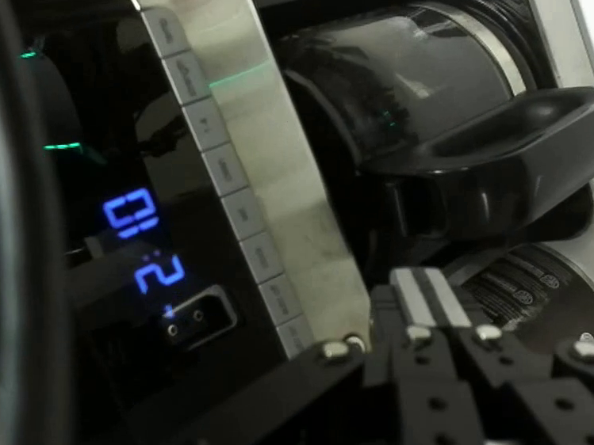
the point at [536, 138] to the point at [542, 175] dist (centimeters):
1.6
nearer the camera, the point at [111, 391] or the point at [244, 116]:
point at [111, 391]
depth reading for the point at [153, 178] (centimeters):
19.1
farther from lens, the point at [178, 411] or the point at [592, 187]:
point at [592, 187]
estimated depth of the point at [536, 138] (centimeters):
23.3
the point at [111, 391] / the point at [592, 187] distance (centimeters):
28.9
